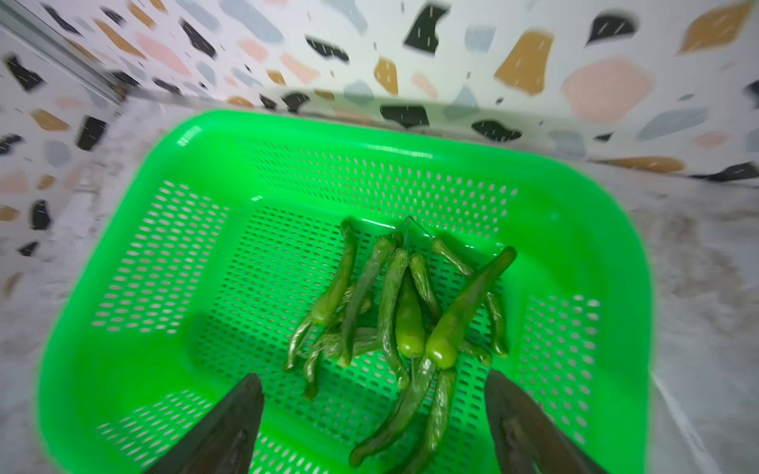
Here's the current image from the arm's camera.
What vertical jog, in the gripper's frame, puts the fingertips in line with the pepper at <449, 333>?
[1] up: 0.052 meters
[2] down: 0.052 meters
2
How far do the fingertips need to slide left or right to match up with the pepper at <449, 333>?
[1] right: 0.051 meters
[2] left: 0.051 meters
1
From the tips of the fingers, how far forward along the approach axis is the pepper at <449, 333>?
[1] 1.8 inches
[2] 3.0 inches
2
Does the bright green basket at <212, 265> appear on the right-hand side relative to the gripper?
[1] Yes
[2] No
2
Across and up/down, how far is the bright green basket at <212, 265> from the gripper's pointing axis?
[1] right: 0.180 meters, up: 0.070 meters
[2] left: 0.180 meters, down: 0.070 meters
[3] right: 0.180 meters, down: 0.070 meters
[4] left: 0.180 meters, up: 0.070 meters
2
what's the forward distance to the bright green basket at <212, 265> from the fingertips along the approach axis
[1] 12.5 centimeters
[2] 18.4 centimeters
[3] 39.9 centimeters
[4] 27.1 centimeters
2
